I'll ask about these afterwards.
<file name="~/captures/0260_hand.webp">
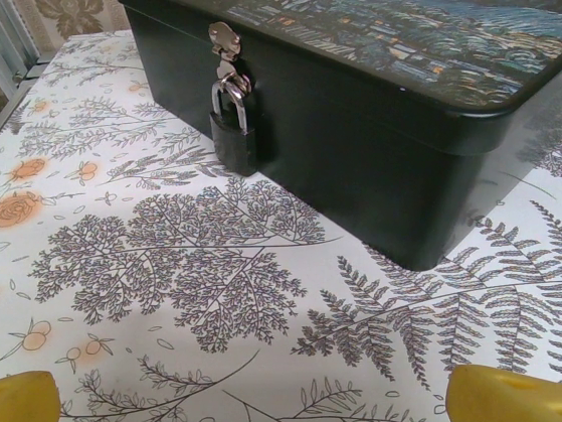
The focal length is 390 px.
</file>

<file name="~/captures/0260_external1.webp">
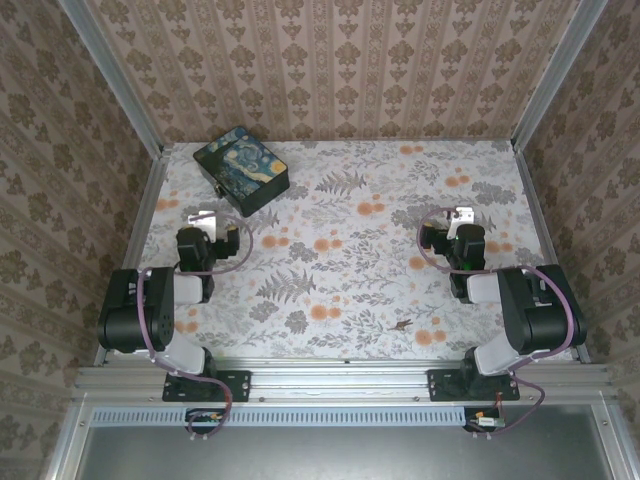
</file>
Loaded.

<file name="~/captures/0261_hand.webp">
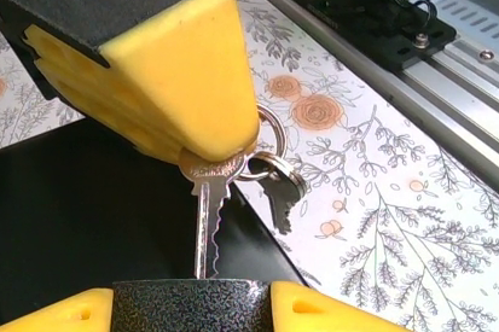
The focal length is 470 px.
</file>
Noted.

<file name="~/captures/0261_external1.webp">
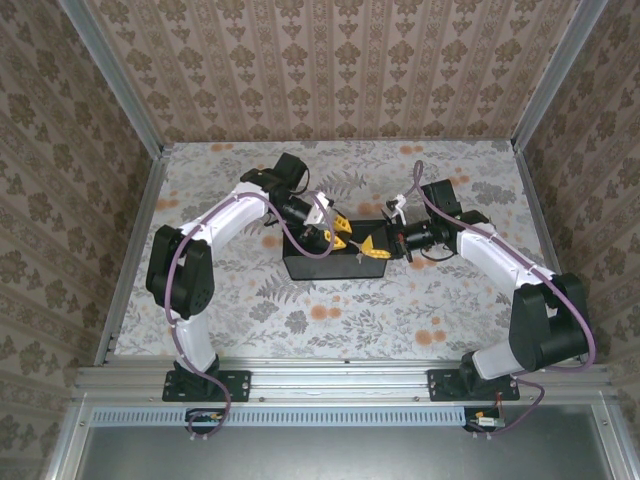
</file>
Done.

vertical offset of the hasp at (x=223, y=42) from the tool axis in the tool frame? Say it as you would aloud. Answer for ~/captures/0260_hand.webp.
seventy-six millimetres up

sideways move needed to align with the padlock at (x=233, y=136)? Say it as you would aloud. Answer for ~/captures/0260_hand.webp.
eight millimetres left

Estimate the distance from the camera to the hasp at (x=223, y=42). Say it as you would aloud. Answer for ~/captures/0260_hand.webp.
one hundred eighty-four millimetres

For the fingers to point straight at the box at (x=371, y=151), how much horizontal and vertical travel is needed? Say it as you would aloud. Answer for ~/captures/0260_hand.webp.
forty-eight millimetres right, thirty-seven millimetres up

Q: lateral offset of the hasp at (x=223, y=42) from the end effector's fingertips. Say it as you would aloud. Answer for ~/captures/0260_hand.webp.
twelve millimetres left

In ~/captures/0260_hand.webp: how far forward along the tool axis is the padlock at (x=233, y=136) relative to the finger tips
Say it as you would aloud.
one hundred forty-three millimetres

